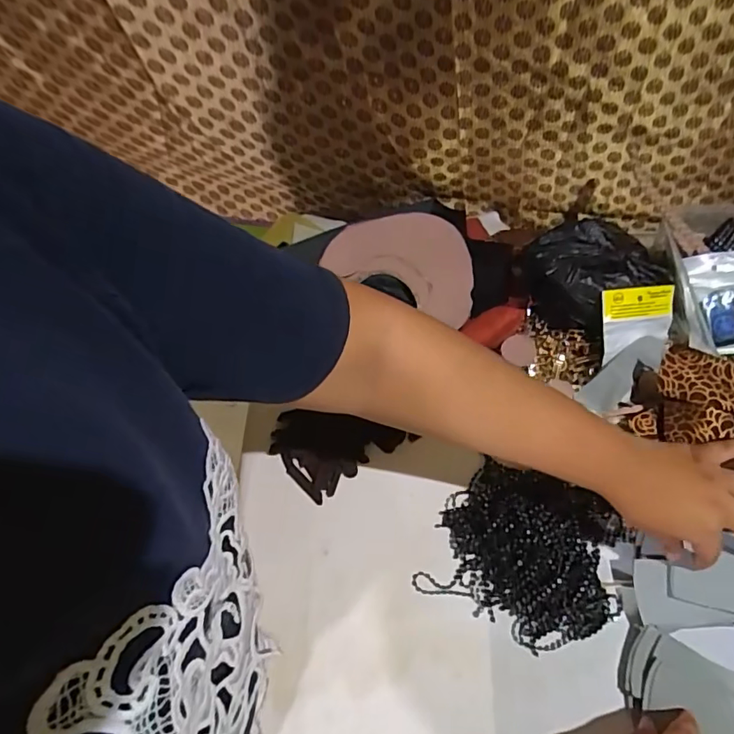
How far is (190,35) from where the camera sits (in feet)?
1.563

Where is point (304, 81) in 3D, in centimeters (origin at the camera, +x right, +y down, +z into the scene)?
(-5.8, -28.4, 49.8)

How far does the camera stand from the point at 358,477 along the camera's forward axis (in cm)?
47.8

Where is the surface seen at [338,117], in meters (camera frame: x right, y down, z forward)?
(-0.026, -0.264, 0.527)

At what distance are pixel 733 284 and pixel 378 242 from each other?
0.373 meters

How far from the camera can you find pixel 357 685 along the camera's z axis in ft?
1.344

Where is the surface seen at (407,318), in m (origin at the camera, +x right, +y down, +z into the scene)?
(0.027, -0.030, 0.302)

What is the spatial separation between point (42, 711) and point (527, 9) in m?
0.531

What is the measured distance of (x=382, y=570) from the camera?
0.448 meters

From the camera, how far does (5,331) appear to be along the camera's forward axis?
0.156m

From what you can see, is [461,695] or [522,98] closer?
[461,695]

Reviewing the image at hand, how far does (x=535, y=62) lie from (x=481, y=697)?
55.0 centimetres

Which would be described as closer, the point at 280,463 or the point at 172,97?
the point at 280,463

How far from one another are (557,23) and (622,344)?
295 millimetres

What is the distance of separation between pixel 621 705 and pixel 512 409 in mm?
275

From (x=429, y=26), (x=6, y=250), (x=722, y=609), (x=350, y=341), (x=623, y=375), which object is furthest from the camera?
(x=623, y=375)

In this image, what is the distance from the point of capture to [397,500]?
470 millimetres

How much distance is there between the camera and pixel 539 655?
410 mm

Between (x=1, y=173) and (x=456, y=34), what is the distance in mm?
415

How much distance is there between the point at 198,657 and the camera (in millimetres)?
216

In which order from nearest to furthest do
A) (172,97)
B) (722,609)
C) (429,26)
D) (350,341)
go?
(350,341) → (722,609) → (429,26) → (172,97)

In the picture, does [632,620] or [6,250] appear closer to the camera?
[6,250]

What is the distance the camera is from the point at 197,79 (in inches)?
20.31
